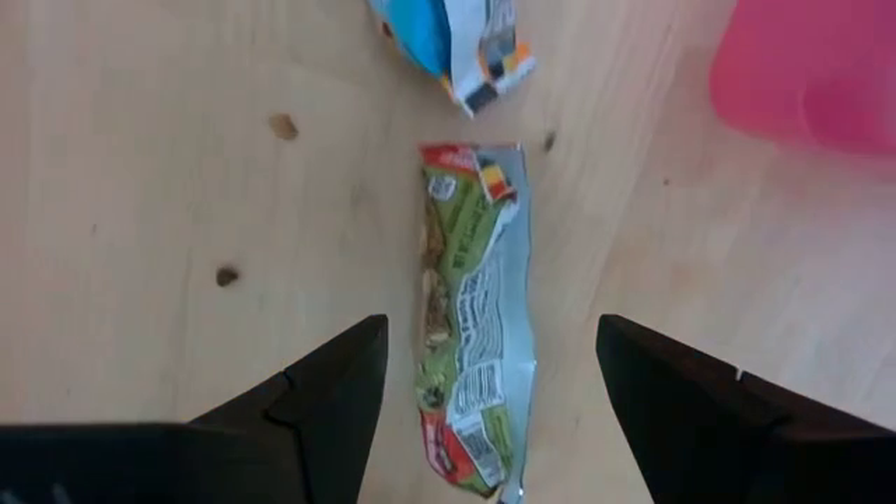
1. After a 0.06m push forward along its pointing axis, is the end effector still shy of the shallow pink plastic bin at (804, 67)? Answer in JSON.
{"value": false}
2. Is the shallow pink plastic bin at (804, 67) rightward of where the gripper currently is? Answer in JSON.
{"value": true}
